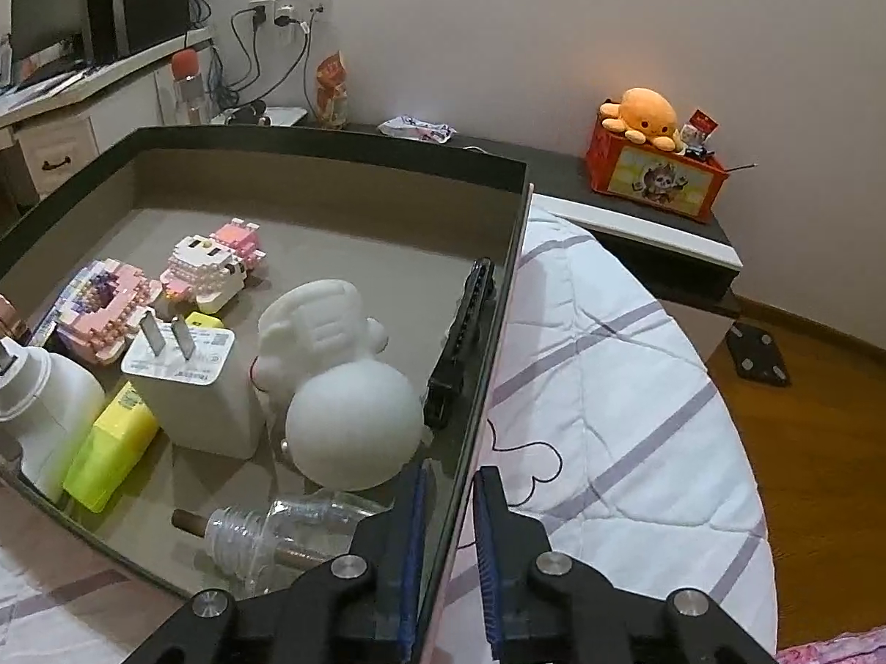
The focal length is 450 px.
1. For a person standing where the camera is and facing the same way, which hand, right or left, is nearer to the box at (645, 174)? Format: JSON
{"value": "right"}
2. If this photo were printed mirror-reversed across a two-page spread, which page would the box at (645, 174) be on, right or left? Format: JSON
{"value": "left"}
